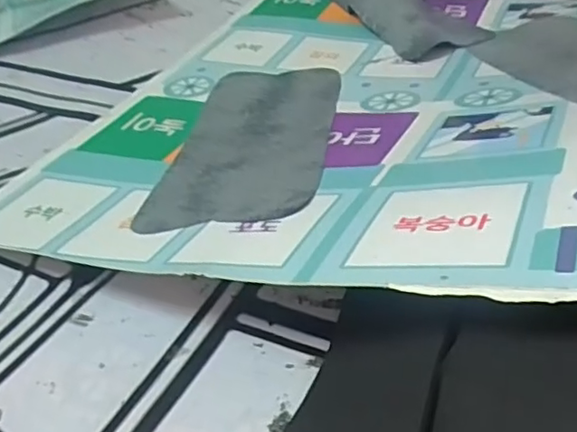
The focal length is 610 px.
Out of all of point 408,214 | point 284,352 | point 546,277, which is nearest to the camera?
point 546,277

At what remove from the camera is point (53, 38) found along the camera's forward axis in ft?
2.092

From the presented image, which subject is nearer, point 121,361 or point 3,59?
point 121,361

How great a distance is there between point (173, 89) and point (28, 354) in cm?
26.5

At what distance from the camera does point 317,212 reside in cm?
29.0

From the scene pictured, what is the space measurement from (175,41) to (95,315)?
1.179 feet

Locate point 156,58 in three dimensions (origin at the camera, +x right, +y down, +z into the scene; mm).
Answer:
(-122, -147, 571)

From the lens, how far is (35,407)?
276mm

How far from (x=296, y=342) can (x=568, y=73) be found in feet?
0.854

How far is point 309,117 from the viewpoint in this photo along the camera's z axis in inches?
16.62

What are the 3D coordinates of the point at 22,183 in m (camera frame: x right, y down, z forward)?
(-0.173, -0.021, 0.399)

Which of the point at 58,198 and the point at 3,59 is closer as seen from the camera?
the point at 58,198

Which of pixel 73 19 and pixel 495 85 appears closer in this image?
pixel 495 85

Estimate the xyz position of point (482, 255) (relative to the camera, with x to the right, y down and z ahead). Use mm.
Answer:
(68, 14, 214)

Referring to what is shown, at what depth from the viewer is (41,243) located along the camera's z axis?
0.324 metres

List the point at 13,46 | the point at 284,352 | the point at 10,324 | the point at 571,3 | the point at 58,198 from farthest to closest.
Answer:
1. the point at 13,46
2. the point at 571,3
3. the point at 58,198
4. the point at 10,324
5. the point at 284,352

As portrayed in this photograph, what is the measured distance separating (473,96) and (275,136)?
134 millimetres

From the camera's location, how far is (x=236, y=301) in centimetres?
31.5

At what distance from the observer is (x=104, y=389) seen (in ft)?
0.917

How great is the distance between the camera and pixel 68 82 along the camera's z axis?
0.545 meters

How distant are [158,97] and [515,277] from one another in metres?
0.364

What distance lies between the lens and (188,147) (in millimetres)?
410

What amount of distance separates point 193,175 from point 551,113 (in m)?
0.207
